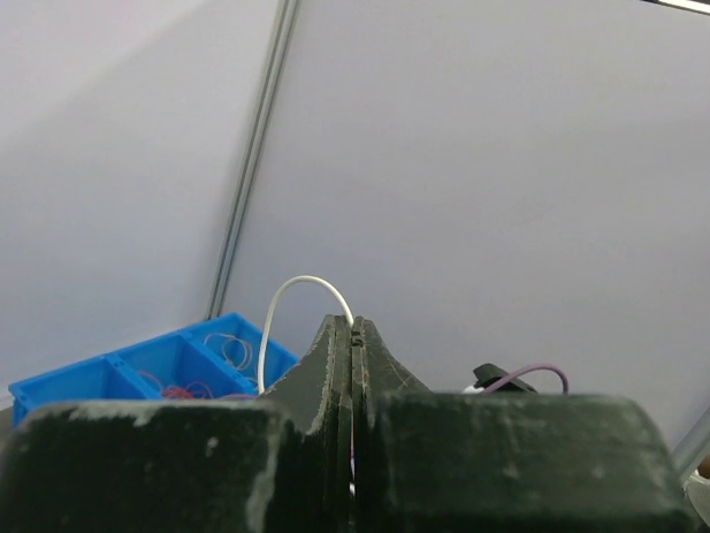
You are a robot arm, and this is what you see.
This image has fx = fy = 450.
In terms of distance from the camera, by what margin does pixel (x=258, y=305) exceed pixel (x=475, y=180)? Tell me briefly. About 31.6 cm further away.
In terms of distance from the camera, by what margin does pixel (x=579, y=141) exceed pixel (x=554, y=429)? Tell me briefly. About 69.6 cm further away.
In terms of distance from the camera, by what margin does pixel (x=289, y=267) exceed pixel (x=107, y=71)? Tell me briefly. About 37.6 cm further away.
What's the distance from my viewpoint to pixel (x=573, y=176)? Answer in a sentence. I'd say 74.3 cm.
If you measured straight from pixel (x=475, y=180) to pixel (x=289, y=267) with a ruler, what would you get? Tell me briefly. Around 47.5 cm.
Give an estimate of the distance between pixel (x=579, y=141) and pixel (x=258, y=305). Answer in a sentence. They're about 79.3 cm apart.
